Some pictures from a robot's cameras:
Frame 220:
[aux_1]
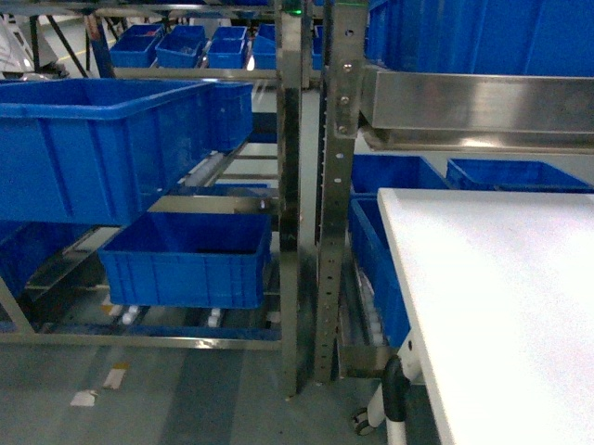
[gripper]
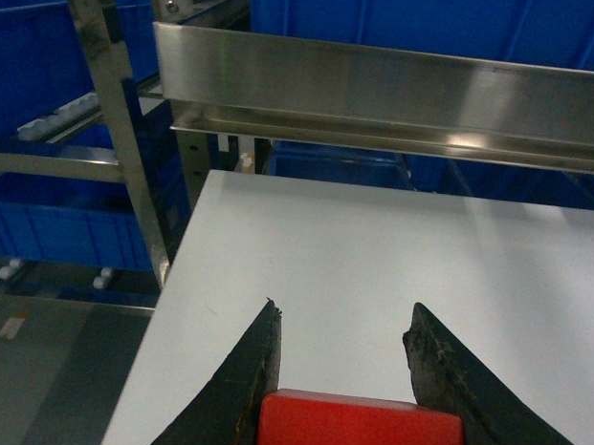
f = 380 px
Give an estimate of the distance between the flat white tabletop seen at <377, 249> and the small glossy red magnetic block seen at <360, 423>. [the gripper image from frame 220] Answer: roughly 14.2 inches
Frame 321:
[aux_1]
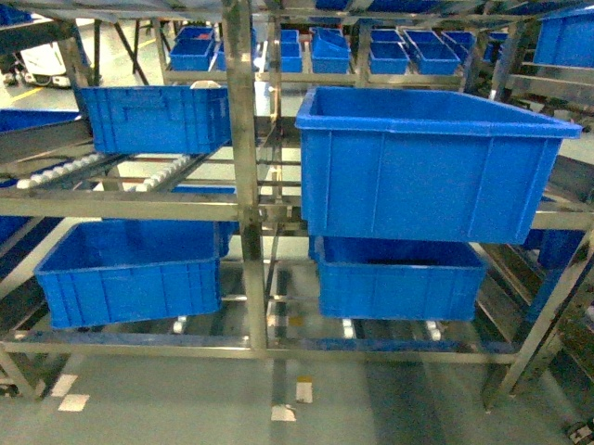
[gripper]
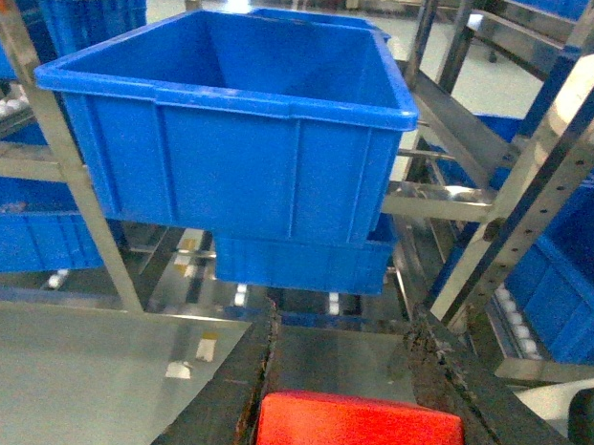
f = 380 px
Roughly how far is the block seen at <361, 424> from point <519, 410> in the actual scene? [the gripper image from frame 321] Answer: I'd say 1.1 inches.
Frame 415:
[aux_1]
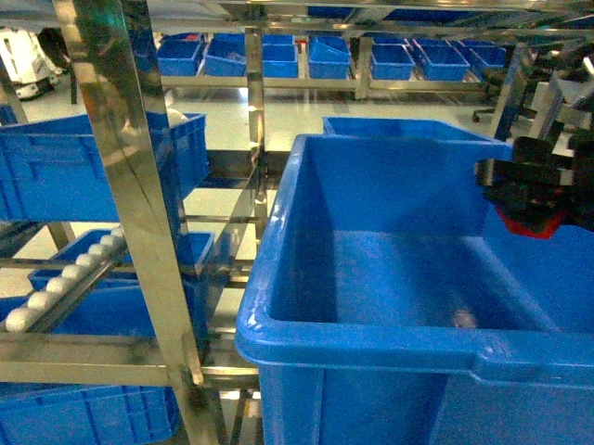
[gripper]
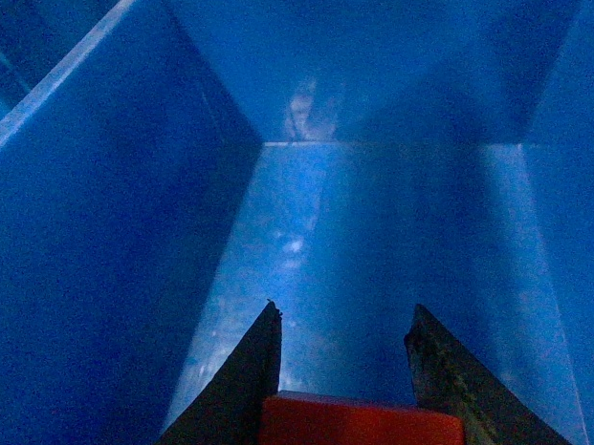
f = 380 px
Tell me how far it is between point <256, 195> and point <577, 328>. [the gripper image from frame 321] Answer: Approximately 25.4 inches.
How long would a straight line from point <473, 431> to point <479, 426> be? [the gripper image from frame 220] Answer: ~0.1 inches
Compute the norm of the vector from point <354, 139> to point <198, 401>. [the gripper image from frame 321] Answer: Approximately 12.8 inches.
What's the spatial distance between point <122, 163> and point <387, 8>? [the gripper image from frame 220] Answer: About 17.0 inches apart.
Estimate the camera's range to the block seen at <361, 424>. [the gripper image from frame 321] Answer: The block seen at <361, 424> sits about 2.4 inches away.
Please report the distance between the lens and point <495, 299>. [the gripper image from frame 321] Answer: Maybe 34.4 inches.
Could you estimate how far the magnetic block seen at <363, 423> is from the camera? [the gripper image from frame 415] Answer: The camera is 2.5 inches from the magnetic block seen at <363, 423>.
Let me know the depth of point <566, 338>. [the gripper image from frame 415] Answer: It's about 9.9 inches away.
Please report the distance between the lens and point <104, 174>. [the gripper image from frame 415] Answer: Looks like 10.8 inches.
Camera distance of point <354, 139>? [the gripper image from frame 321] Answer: Depth: 14.2 inches.
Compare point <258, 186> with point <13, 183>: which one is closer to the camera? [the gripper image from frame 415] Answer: Pretty sure it's point <13, 183>.
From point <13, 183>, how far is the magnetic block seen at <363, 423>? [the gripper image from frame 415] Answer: Somewhere around 9.0 inches.
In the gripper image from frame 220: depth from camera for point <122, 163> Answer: 22.8 inches.
